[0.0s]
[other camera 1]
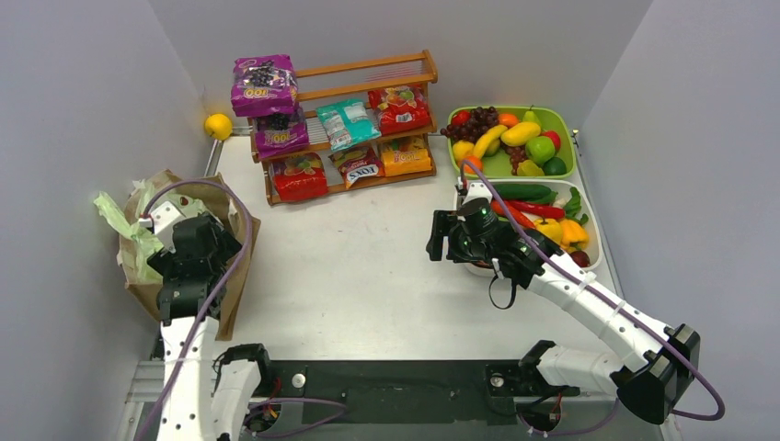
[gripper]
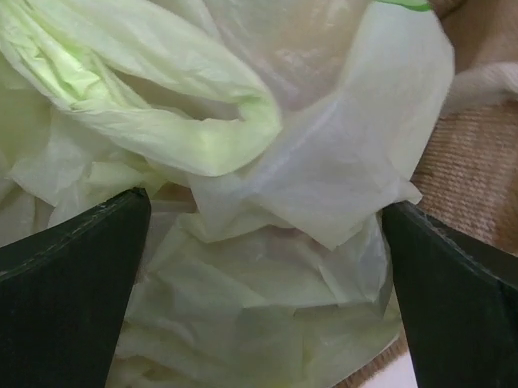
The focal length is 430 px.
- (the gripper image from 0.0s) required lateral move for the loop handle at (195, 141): Left.
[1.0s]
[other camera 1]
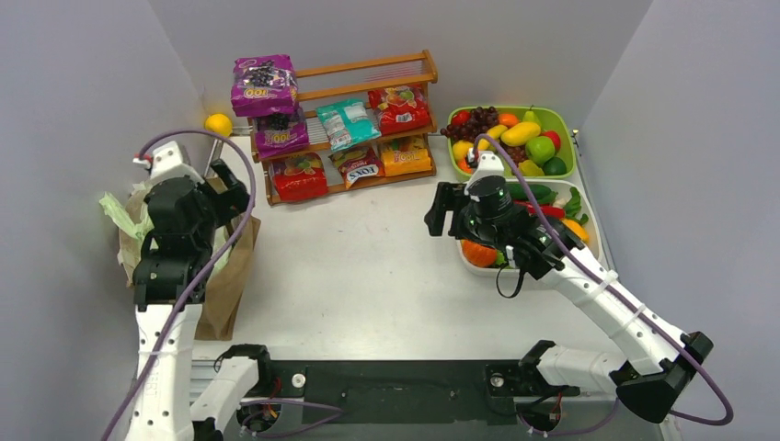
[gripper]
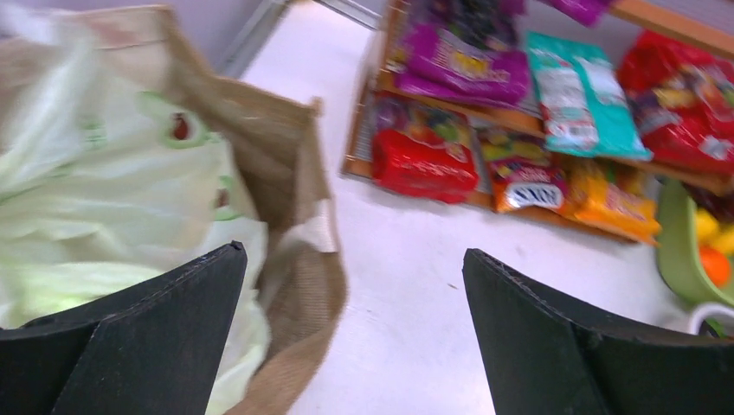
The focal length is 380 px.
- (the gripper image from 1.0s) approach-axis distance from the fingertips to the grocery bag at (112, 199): 0.076 m.
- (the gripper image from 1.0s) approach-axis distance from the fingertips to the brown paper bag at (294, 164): 0.134 m.
